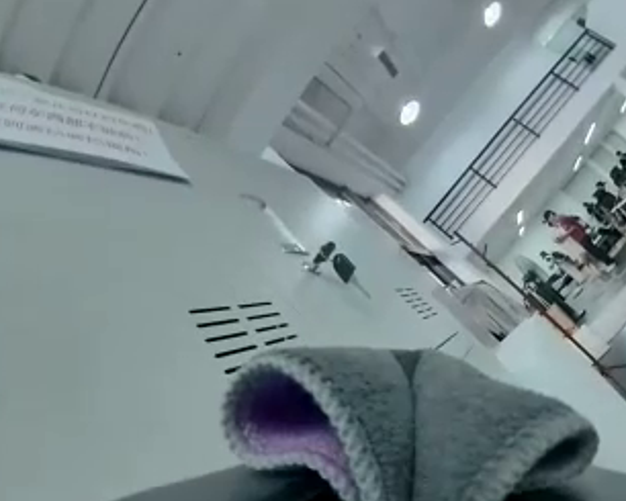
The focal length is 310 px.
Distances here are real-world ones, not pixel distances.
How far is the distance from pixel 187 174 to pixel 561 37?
7.667 meters

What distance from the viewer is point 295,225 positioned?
388mm

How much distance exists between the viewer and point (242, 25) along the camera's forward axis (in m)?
1.284

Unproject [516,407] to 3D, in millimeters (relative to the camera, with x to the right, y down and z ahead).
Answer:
(46, 38, 56)

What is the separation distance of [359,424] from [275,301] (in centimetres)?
18.1

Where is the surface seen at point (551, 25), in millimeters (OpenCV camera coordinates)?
(4437, -4914, 4437)

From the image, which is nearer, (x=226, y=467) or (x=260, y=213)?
(x=226, y=467)

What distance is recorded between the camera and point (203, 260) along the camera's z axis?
0.745 feet

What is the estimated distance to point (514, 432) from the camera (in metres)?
0.048

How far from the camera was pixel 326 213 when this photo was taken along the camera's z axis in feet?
1.692

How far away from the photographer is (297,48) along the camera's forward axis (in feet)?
4.067

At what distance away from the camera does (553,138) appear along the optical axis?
4.472 meters

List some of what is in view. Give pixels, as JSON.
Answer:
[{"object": "cloth", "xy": [430, 452]}]

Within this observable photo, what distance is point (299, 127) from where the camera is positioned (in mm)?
4294

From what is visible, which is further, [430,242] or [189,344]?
[430,242]

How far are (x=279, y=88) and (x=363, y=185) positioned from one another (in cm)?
444.4

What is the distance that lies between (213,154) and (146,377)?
1.178 ft

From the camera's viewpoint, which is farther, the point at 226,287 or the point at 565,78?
the point at 565,78
